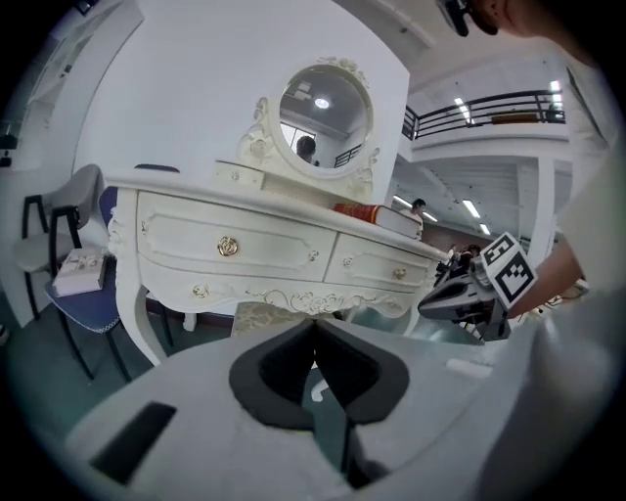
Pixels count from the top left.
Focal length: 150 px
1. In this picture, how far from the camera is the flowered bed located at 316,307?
This photo doesn't show any flowered bed.
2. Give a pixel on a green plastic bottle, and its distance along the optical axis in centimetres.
There isn't a green plastic bottle in this view.
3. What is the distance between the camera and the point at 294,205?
Close to 23.8 cm.
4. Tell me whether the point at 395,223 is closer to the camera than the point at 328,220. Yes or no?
no
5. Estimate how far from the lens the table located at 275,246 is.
26.5 cm from the camera.
